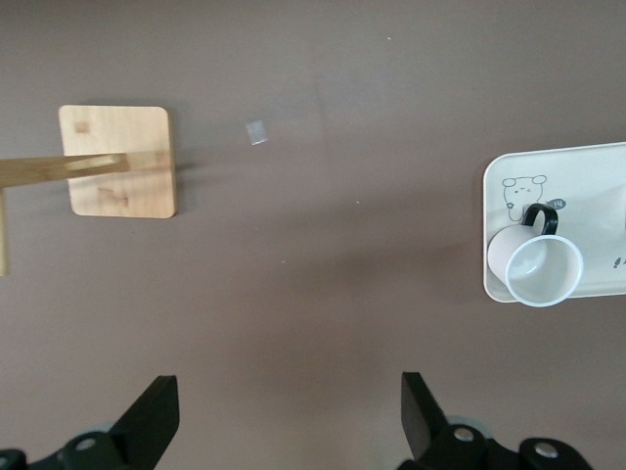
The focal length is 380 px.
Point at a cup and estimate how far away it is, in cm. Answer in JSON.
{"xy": [540, 266], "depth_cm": 55.6}
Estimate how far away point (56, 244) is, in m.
0.607
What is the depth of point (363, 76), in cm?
51.2
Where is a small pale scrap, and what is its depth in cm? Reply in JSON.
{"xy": [255, 127], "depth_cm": 53.9}
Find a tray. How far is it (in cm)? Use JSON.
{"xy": [579, 180], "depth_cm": 52.2}
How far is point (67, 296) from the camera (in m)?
0.628
